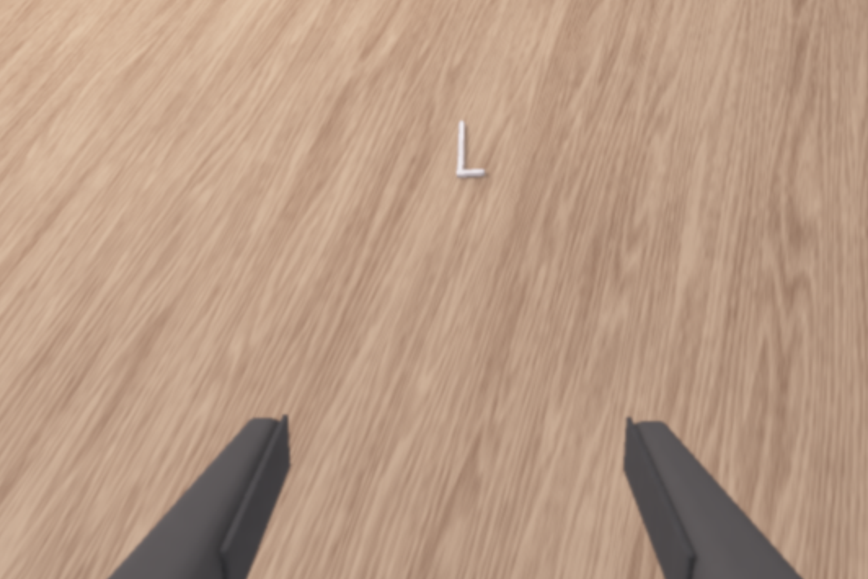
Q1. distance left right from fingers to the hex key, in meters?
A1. 0.003 m to the right.

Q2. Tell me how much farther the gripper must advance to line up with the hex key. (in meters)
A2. Roughly 0.264 m.

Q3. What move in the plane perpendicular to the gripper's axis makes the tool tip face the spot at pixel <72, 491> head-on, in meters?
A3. 0.170 m to the left, 0.117 m down.

